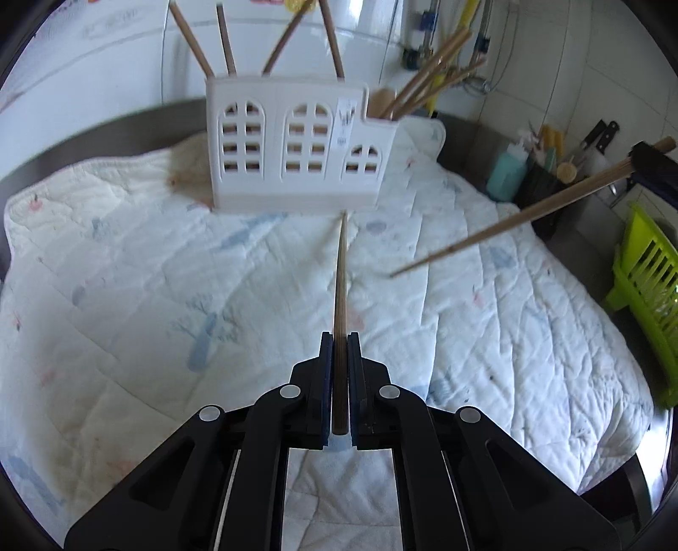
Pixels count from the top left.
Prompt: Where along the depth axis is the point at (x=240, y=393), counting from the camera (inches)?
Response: about 5in

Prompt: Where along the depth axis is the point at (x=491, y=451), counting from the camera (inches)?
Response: about 2in

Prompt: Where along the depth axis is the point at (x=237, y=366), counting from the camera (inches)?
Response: about 6in

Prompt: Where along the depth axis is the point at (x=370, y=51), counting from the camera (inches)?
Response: about 12in

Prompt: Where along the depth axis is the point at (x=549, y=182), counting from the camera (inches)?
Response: about 14in

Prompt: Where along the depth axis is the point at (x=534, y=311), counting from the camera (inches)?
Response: about 9in

